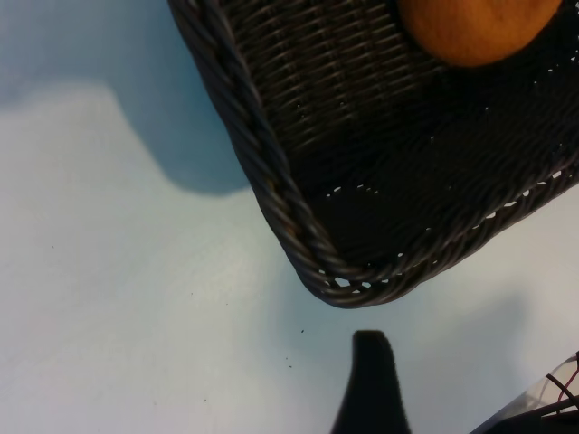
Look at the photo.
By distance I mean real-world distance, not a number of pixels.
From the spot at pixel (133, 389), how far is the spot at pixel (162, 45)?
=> 6.3 inches
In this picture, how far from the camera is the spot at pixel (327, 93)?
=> 8.8 inches
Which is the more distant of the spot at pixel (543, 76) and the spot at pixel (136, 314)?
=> The spot at pixel (543, 76)
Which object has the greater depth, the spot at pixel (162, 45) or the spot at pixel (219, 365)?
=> The spot at pixel (219, 365)
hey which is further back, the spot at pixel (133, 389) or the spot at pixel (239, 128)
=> The spot at pixel (133, 389)
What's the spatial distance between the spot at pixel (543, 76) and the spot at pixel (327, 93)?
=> 5.2 inches
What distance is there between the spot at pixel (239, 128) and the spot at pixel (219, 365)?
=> 5.5 inches
